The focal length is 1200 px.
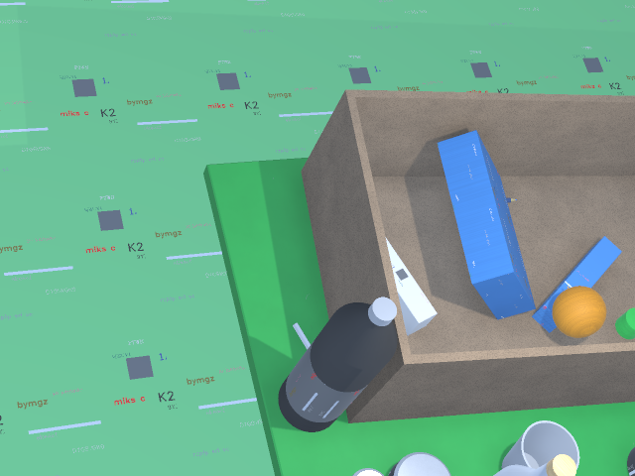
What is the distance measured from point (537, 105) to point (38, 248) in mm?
1218

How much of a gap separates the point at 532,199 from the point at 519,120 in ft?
0.631

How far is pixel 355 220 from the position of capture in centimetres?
160.9

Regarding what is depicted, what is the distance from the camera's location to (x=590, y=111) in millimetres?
1783

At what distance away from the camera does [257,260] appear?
5.666ft

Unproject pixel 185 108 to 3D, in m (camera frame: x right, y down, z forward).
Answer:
(-0.308, -0.301, 2.797)

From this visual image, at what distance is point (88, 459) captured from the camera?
235.1cm

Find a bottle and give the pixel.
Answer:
(339,364)

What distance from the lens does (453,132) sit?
1.769 meters

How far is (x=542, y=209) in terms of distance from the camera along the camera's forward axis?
191.6cm

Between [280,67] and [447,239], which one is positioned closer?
[447,239]

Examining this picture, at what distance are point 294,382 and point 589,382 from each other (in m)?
0.421

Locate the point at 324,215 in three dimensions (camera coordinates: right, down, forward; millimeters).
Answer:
(11, -32, 1723)

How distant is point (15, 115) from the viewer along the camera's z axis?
8.723 feet

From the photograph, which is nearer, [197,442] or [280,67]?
[197,442]

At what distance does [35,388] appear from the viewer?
2.386 m

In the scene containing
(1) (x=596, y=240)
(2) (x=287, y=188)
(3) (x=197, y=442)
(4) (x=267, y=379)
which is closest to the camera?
(4) (x=267, y=379)

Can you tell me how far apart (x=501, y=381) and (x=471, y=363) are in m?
0.108
